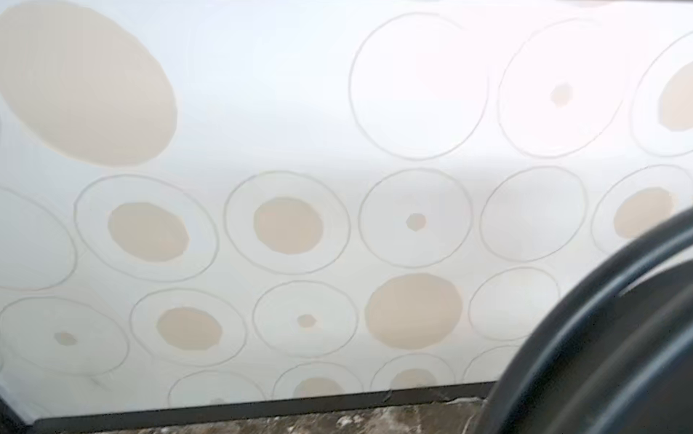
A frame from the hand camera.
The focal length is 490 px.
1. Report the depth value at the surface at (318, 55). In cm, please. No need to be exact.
37 cm
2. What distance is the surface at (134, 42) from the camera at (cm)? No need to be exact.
37 cm
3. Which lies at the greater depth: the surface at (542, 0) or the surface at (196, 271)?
the surface at (196, 271)
